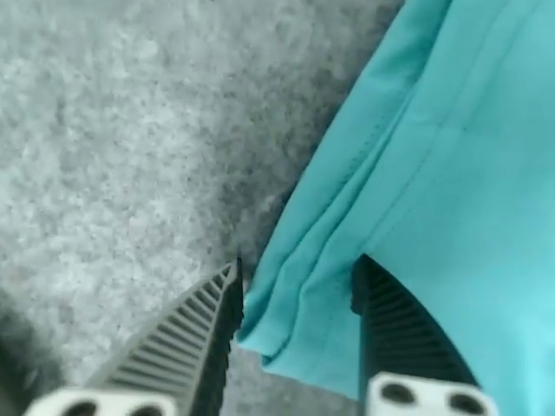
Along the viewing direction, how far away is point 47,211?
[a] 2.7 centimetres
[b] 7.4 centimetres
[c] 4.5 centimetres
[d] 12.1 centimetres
[d] 12.1 centimetres
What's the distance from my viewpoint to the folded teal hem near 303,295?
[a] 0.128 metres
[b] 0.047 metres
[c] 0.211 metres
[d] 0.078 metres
[a] 0.128 metres
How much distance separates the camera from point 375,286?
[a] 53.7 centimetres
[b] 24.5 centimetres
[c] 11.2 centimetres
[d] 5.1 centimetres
[c] 11.2 centimetres
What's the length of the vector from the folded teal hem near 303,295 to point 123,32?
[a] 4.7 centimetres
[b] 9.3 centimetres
[b] 9.3 centimetres
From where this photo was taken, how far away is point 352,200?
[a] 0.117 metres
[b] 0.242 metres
[a] 0.117 metres
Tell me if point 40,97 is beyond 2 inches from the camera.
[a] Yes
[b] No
[a] Yes
